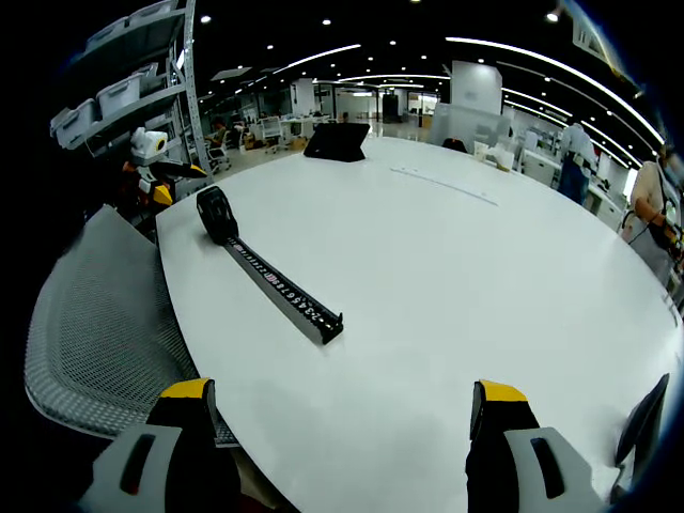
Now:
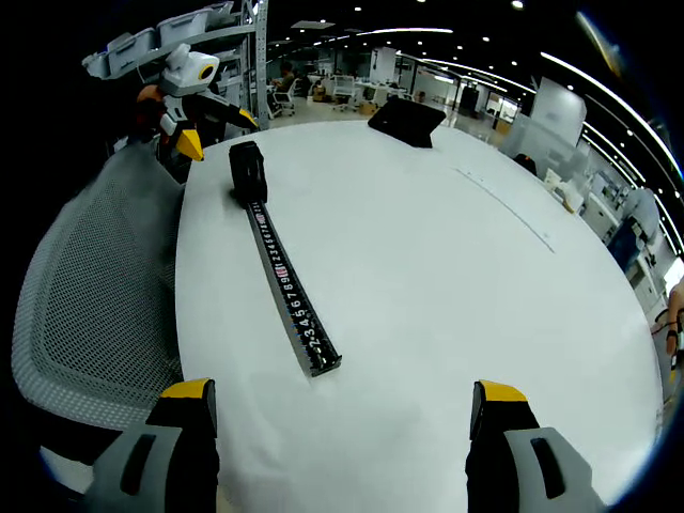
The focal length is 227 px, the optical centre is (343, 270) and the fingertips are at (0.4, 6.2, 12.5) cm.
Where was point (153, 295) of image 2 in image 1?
[155, 325]
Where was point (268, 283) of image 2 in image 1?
[262, 291]
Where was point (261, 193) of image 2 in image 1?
[232, 229]
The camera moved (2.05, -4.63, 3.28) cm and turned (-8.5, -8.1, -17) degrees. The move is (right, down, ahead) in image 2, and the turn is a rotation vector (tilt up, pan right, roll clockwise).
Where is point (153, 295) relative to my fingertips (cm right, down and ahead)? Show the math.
Same point in image 1: (155, 325)
Lens distortion: large, but it has little effect on this depth
Corrected for the turn = (155, 325) rotated by (8.5, 8.1, 17) degrees = (202, 241)
Shift in y = 241 - 295 = -54 px
Pixels from centre = 241 - 270 = -29 px
Depth = (focal length * move down - pixels from centre * move ahead) / shift = (227 * (-4.63) - (-29) * 3.28) / (-54) = (-1051.01 - (-95.12)) / (-54) = -955.89 / (-54) = 17.7 cm
Right of the camera ≈ -20.3 cm
Down from the camera ≈ 2.6 cm
Offset = (right, down, depth) - fingertips = (-20.3, 2.6, 17.7) - (0.4, 6.2, 12.5) = (-20.7, -3.6, 5.2) cm
Between the fingers? no
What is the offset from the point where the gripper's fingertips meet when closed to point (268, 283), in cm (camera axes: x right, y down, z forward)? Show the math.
Same point in image 1: (262, 291)
Lens distortion: small
Corrected for the turn = (262, 291) rotated by (8.5, 8.1, 17) degrees = (298, 238)
Shift in y = 238 - 283 = -45 px
Pixels from centre = 238 - 270 = -32 px
Depth = (focal length * move down - pixels from centre * move ahead) / shift = (227 * (-4.63) - (-32) * 3.28) / (-45) = (-1051.01 - (-104.96)) / (-45) = -946.05 / (-45) = 21.0 cm
Right of the camera ≈ -7.3 cm
Down from the camera ≈ 1.2 cm
Offset = (right, down, depth) - fingertips = (-7.3, 1.2, 21.0) - (0.4, 6.2, 12.5) = (-7.7, -5.0, 8.5) cm
Between the fingers? no
